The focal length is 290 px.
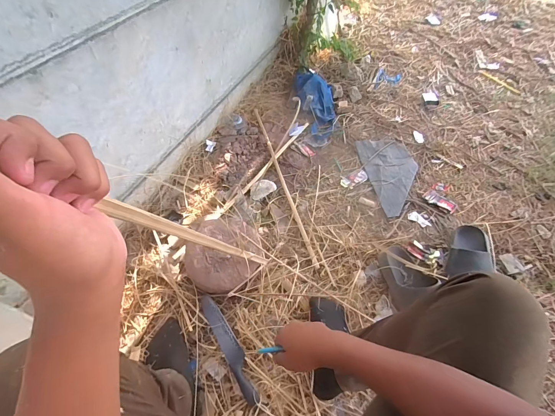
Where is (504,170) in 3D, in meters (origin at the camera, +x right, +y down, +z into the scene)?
(0.822, -0.135, 1.041)

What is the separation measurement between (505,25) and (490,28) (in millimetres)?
100

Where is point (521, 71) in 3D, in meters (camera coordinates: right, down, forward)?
(1.191, -0.670, 1.404)

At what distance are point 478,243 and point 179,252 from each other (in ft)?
2.880

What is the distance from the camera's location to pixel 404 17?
5.929 feet

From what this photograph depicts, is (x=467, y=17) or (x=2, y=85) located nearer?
(x=2, y=85)

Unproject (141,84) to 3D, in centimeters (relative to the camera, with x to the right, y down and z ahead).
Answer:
(-36.4, -33.1, 77.0)

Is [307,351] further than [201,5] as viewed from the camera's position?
No

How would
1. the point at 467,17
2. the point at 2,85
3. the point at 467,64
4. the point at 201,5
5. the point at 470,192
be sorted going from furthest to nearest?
1. the point at 467,17
2. the point at 467,64
3. the point at 470,192
4. the point at 201,5
5. the point at 2,85

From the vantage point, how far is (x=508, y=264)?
81.2 centimetres

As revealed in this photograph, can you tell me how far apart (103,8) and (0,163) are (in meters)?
0.645

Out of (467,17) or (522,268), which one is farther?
(467,17)

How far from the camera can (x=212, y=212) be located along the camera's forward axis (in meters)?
0.967

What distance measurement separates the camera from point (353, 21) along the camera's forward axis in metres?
1.731

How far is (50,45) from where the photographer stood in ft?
1.770

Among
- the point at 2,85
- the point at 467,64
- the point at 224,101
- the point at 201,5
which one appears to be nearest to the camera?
the point at 2,85

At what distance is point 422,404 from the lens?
1.078 ft

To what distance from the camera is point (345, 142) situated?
47.29 inches

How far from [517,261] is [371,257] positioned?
15.49 inches

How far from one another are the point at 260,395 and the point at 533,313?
559mm

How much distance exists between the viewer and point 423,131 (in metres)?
1.211

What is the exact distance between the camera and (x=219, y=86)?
1.115 metres

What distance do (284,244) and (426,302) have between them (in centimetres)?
52.2
